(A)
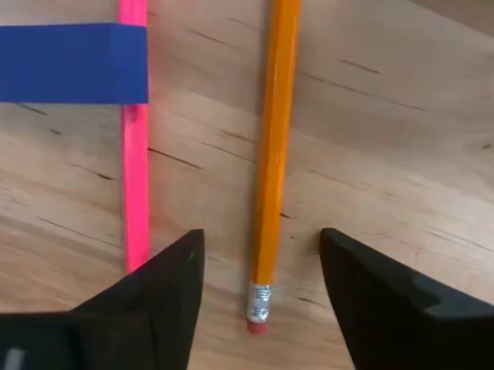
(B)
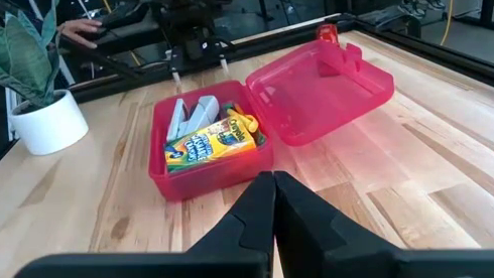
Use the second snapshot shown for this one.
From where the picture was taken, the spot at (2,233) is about 36.9 cm away.
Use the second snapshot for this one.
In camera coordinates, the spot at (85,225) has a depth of 35.0 cm.
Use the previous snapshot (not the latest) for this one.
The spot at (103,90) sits 8.0 cm from the camera.
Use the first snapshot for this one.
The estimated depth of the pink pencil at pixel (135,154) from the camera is 9.6 cm.
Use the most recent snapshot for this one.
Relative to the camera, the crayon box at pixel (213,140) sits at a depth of 35.2 cm.
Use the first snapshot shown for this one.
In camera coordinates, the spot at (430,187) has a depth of 10.7 cm.
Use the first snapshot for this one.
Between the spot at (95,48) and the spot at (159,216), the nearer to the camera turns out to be the spot at (95,48).
